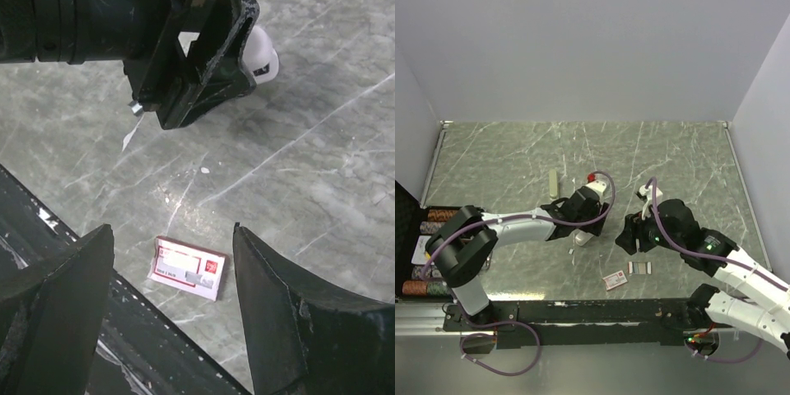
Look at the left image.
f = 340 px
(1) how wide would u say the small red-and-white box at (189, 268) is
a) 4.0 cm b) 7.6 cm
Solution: a
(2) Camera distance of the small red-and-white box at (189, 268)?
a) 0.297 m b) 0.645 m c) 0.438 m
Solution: a
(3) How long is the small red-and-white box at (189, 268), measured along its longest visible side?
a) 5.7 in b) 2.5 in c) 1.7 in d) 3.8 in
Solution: b
